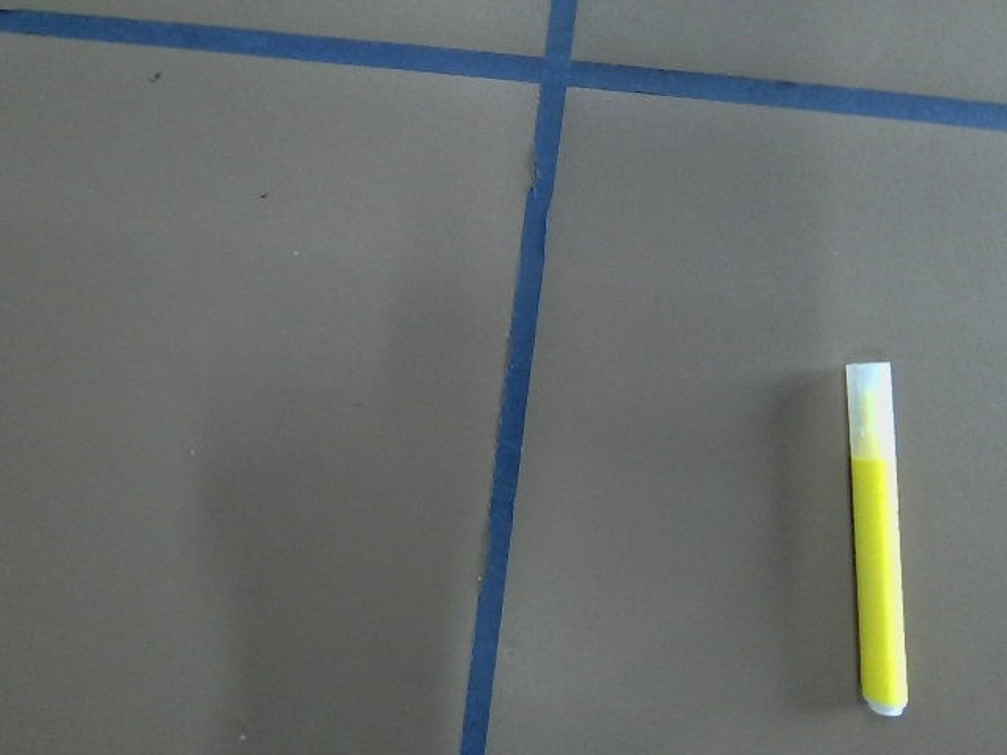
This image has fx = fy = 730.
is the yellow pen thinner than 3 centimetres across
Yes or no?
=> yes
Roughly how long would you say the yellow pen is? (in centimeters)
=> around 13.5 centimetres
